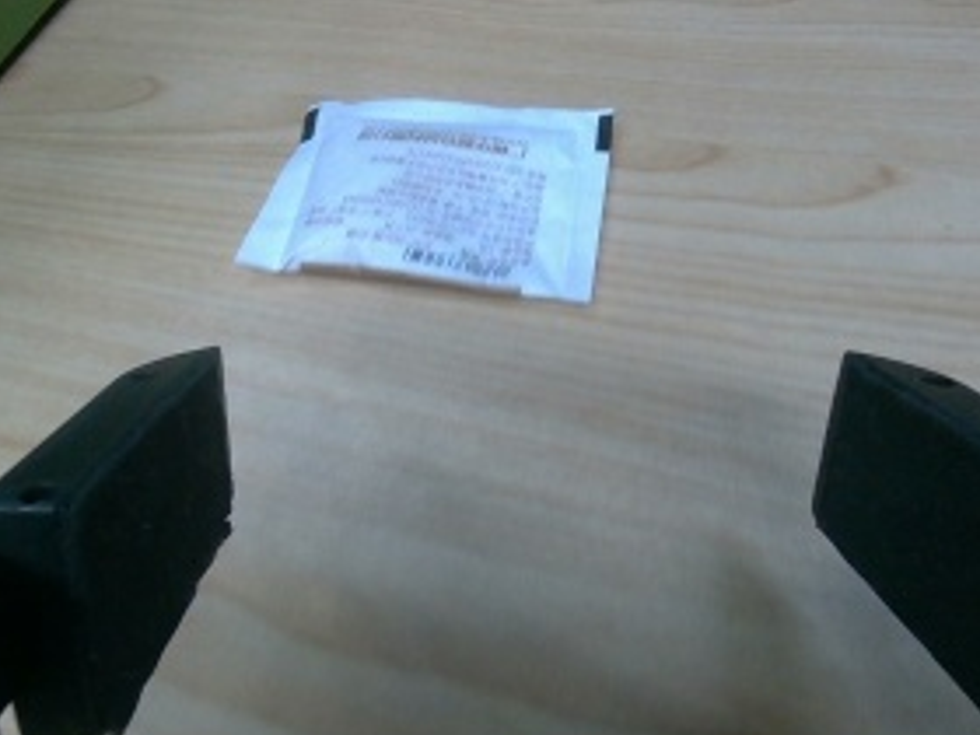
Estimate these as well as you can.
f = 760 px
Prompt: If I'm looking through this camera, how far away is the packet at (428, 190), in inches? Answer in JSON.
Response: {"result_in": 6}

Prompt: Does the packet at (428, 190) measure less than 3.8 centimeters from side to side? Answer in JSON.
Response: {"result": false}

